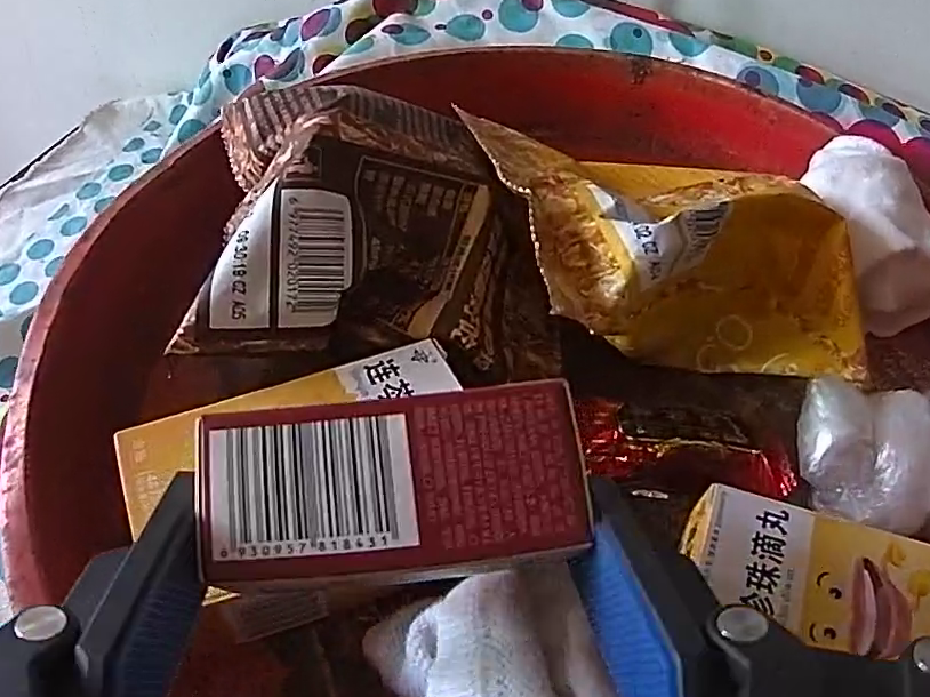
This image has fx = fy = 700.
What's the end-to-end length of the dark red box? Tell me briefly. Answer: 0.059 meters.
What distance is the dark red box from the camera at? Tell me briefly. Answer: 0.103 meters from the camera.
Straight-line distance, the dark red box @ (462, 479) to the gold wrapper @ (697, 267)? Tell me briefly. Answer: Just about 0.105 meters.
